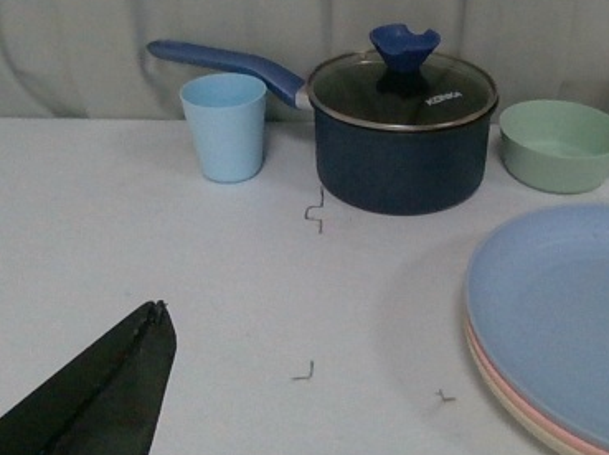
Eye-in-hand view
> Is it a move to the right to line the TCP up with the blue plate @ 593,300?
yes
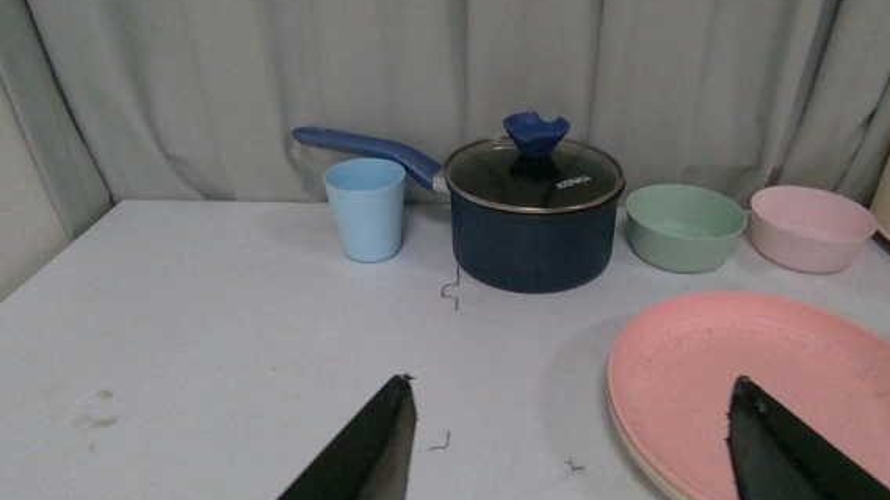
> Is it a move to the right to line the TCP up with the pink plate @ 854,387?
yes
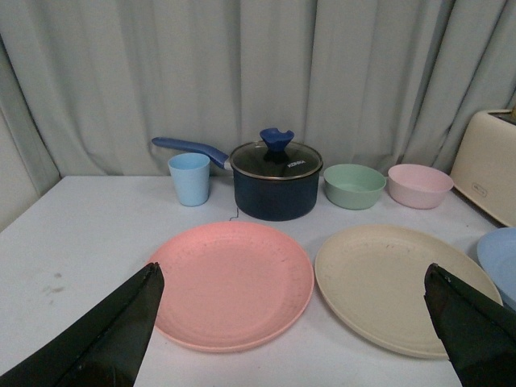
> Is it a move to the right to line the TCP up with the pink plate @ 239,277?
no
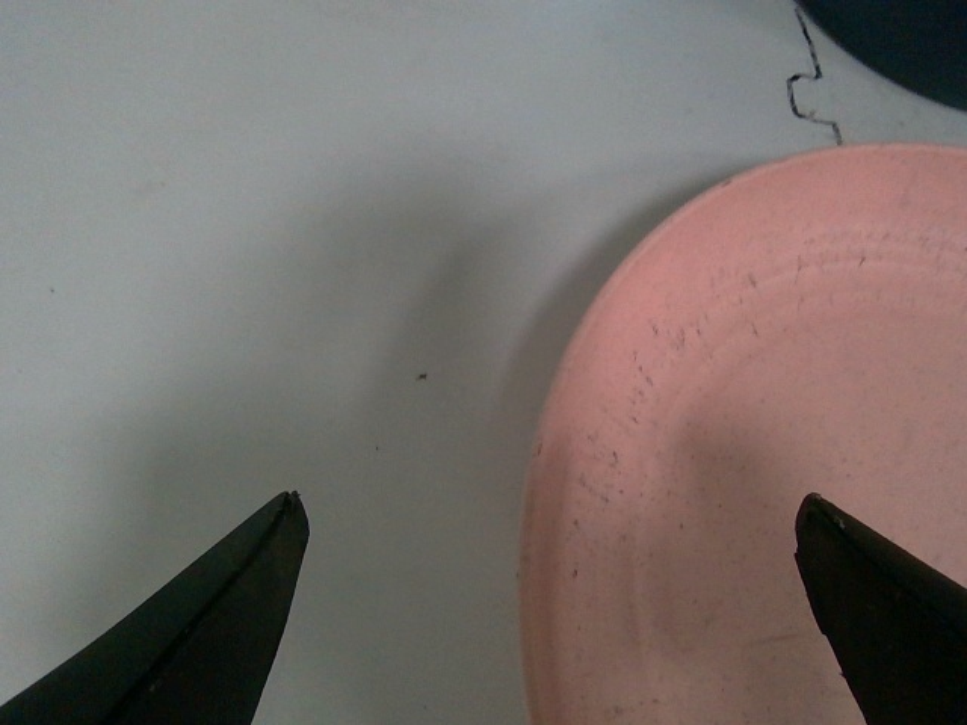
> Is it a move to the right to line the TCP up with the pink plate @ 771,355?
yes
